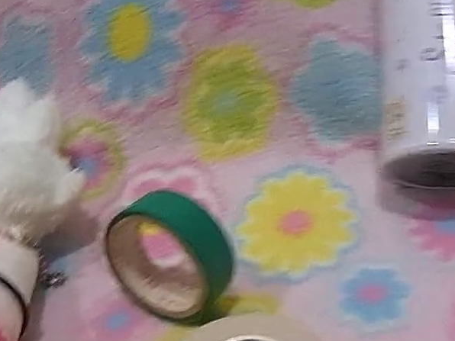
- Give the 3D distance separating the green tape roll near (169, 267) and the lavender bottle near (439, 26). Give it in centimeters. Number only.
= 15.1
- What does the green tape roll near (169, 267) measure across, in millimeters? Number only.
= 48
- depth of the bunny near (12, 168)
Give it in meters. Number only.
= 0.218
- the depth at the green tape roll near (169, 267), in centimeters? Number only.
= 22.5
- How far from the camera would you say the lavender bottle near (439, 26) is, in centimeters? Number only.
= 22.8
